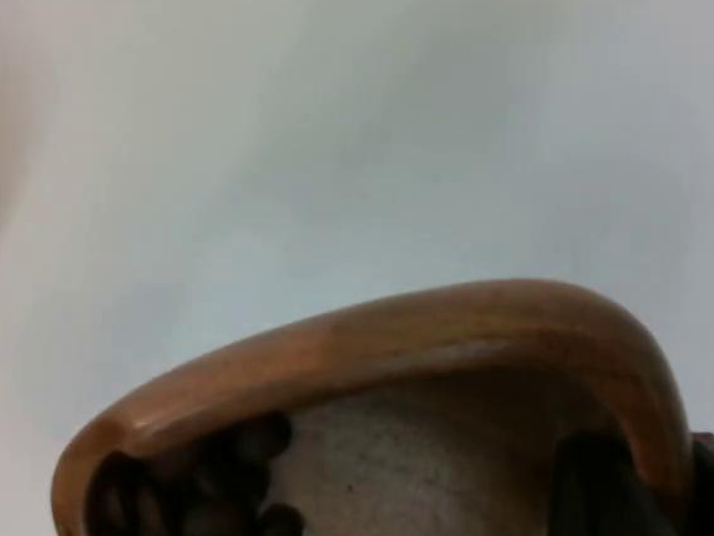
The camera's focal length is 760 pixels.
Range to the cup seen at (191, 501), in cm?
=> 13.0 cm
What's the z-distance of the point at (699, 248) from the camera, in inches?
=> 12.5 in
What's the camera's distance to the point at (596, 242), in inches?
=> 12.5 in
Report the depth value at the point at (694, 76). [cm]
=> 32.0 cm
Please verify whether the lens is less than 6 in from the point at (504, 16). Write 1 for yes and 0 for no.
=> 0
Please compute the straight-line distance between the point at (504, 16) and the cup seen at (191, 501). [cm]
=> 25.4 cm
